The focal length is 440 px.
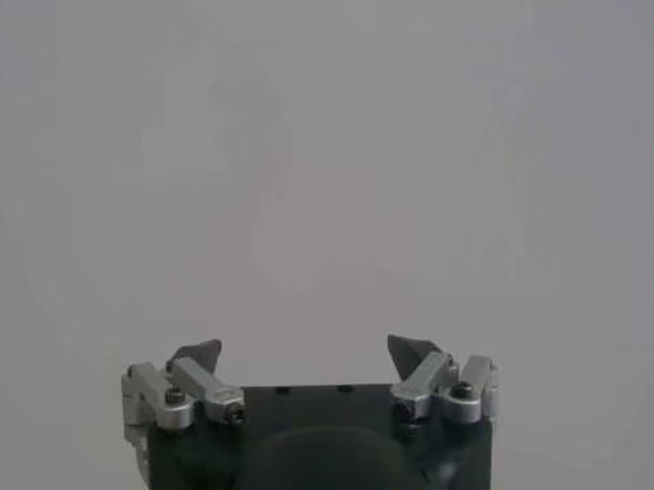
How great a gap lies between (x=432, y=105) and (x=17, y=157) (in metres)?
0.444

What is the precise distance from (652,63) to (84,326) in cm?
60.7

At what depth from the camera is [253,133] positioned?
437 mm

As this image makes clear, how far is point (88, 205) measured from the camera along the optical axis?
438mm

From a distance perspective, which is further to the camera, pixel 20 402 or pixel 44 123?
pixel 44 123

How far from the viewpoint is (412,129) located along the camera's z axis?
1.407ft

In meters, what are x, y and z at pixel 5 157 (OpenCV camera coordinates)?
(-0.356, -0.097, 0.459)

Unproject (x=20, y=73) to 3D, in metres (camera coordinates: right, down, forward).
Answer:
(-0.355, -0.199, 0.482)

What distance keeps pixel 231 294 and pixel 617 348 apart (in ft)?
1.192

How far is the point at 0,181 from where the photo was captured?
453mm

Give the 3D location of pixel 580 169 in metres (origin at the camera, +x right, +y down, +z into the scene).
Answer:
(0.241, -0.072, 0.437)

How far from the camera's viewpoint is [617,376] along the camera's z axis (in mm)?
423

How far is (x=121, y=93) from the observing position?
466 millimetres

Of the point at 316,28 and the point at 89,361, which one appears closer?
the point at 89,361

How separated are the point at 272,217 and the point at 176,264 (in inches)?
3.94

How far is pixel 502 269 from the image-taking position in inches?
16.66

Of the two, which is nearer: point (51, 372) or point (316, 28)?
point (51, 372)

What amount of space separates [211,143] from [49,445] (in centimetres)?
32.1

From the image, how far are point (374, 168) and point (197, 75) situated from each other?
21.9 cm

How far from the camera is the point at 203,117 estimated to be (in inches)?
17.84

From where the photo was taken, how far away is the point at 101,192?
0.441 metres
